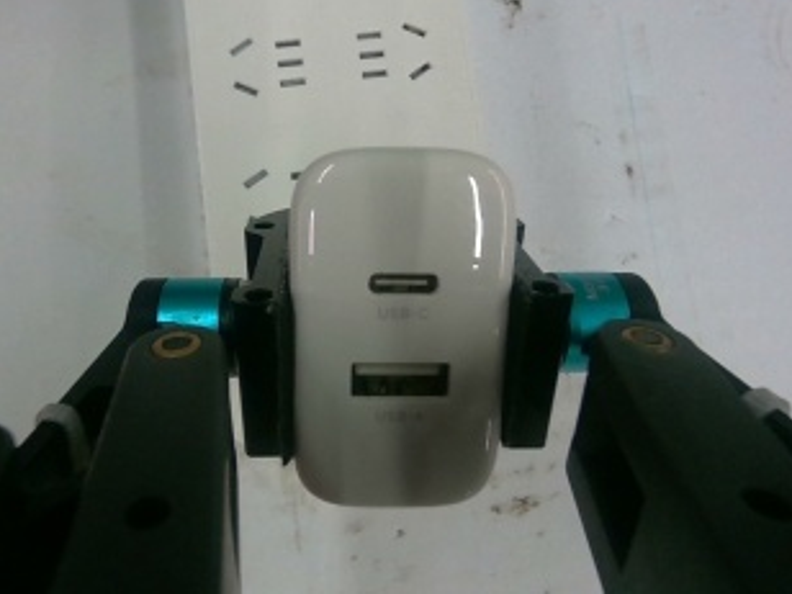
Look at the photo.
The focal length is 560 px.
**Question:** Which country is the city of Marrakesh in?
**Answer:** Marrakesh is in Morocco.

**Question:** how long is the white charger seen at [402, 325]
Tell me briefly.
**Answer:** Roughly 5.9 cm at its longest.

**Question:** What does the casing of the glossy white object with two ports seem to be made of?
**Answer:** It seems to be made of smooth, hard plastic.

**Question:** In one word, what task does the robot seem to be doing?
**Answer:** Grasping

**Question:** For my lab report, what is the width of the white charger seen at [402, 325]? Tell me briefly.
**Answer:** Looks like 3.4 cm.

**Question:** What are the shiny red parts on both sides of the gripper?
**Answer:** They're blue-green, not red.

